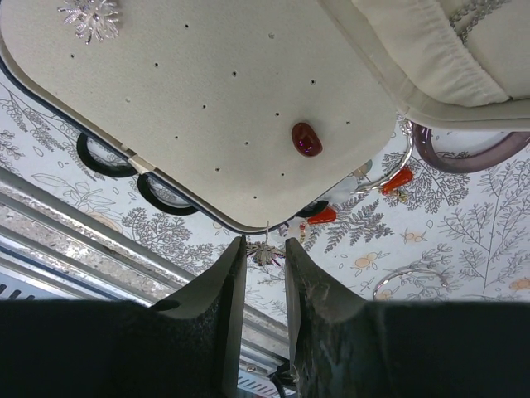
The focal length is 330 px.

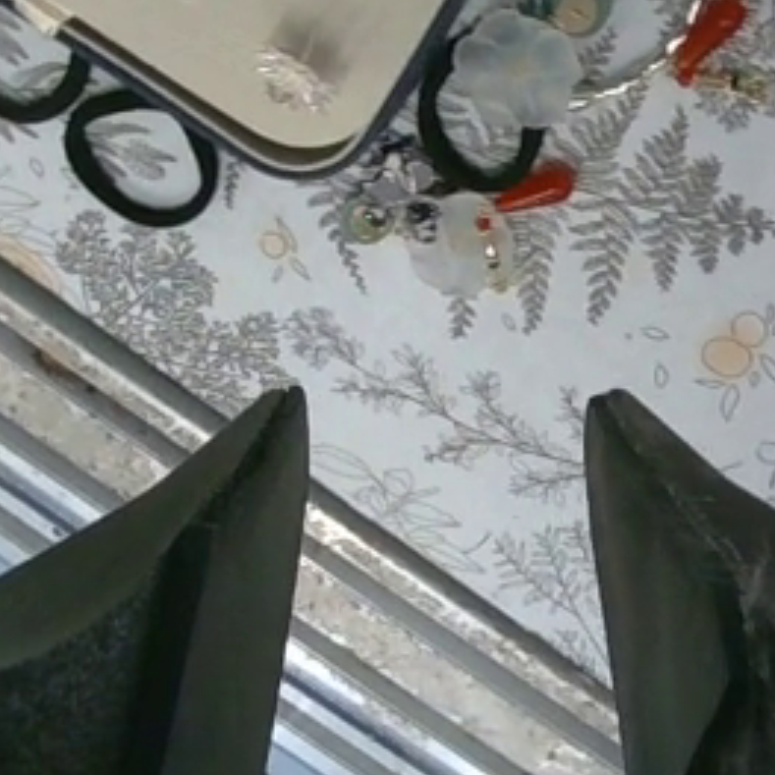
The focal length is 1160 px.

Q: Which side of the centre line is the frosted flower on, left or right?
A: right
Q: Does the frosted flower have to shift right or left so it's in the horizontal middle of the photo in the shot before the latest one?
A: right
